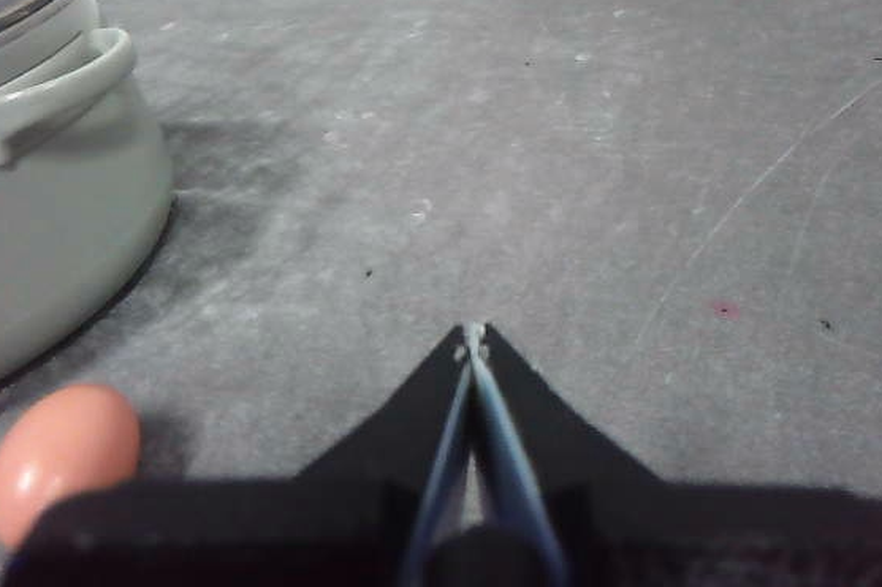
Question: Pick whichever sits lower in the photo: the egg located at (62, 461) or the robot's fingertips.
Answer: The egg located at (62, 461)

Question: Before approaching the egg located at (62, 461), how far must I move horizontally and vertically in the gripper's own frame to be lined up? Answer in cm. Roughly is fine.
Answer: Left 13 centimetres, then down 8 centimetres

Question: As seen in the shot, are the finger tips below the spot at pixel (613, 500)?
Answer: No

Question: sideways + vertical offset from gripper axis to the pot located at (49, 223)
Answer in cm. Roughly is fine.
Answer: Left 17 centimetres, then down 4 centimetres

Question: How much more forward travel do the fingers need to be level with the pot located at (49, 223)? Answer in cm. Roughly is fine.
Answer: Around 14 centimetres

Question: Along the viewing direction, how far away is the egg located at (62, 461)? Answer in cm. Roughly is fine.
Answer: Around 22 centimetres

